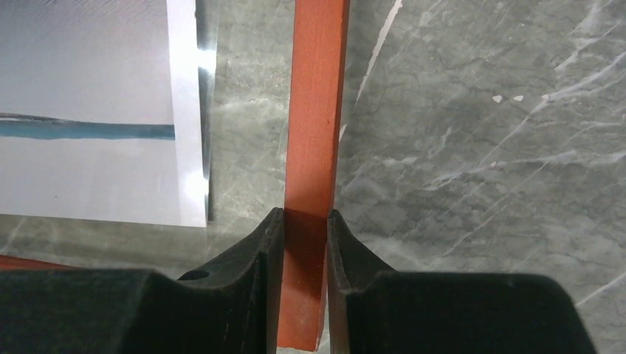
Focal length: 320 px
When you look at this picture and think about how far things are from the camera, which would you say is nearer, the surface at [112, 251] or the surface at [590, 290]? The surface at [590, 290].
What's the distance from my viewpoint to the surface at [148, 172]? 7.8 in.
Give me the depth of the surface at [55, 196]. 8.3 in.
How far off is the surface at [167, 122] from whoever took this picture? 7.5 in.
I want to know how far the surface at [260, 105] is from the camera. 7.3 in.
